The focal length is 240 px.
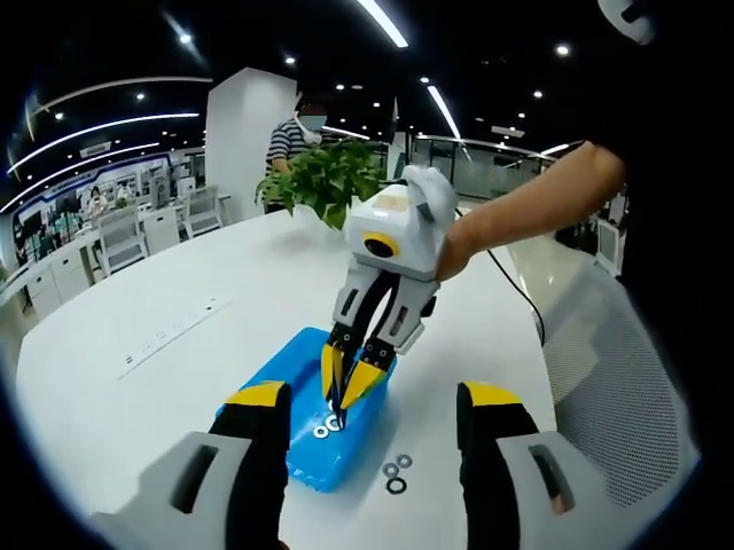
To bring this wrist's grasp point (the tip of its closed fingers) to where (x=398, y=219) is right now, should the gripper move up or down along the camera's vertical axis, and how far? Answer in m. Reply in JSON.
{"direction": "up", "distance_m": 0.097}

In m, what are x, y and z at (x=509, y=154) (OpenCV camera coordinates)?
(3.382, -3.027, 4.724)

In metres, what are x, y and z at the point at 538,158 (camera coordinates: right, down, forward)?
(4.135, -2.947, 4.468)

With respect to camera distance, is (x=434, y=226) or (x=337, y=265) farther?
(x=337, y=265)

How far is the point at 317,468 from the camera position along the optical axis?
6.71 inches

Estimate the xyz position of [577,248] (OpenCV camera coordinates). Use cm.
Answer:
(416.9, -58.5, 360.2)

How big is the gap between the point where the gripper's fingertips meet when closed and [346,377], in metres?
0.086

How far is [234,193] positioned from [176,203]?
82.5 cm

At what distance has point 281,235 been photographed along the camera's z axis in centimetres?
84.5

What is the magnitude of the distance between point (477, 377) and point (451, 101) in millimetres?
4943

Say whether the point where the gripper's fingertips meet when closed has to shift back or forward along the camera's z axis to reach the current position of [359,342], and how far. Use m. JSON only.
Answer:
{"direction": "forward", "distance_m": 0.100}

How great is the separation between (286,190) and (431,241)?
59.9 centimetres

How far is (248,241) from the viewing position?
78.3 cm

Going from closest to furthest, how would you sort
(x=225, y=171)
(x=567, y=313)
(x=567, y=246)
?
(x=567, y=313) < (x=225, y=171) < (x=567, y=246)

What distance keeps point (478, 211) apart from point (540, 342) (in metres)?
0.296

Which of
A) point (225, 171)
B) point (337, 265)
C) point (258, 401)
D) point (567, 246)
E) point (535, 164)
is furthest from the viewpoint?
point (535, 164)

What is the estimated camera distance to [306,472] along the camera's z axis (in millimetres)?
164

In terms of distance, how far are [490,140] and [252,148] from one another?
521.1cm

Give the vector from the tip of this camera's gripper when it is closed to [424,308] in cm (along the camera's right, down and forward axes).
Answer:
(4.0, -3.2, 8.3)

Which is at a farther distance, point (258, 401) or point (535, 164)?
point (535, 164)

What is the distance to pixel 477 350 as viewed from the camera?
33.7 cm

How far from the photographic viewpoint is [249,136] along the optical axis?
242.3cm

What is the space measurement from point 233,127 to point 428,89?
10.571 ft

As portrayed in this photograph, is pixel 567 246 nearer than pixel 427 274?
No

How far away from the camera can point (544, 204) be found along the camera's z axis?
0.206 m

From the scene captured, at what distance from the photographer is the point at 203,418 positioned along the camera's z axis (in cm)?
19.3

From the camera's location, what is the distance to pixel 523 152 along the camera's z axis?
4564 millimetres
